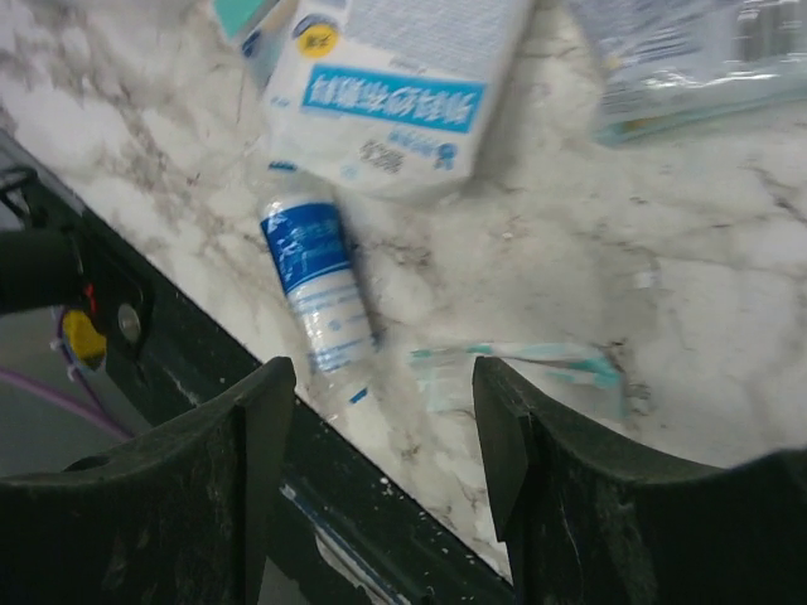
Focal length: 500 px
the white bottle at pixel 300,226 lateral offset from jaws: left: 38 mm
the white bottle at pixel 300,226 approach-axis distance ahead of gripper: 86 mm
